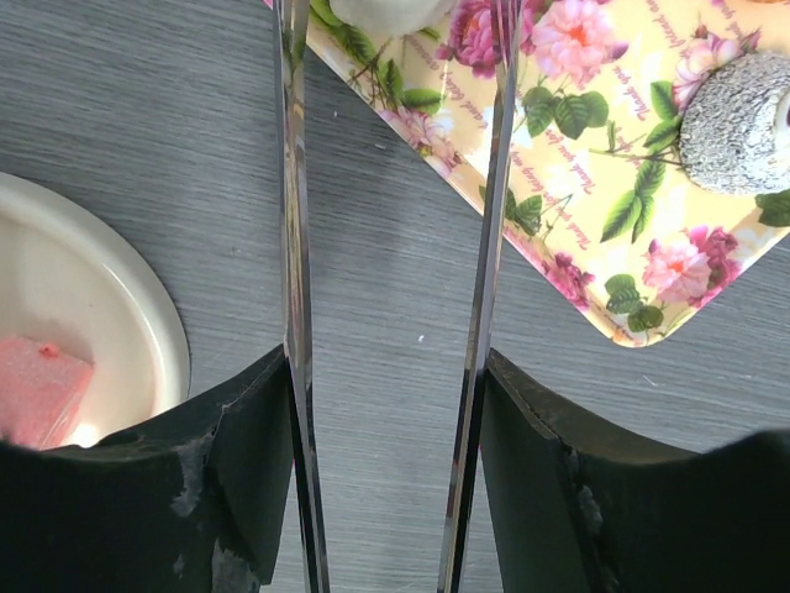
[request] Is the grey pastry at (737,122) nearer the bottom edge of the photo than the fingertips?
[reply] nope
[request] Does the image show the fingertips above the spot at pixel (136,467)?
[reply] yep
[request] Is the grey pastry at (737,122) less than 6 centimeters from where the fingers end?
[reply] nope
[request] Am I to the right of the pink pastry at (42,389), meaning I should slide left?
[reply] yep
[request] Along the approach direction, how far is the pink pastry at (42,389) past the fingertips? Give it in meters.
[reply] 0.010 meters
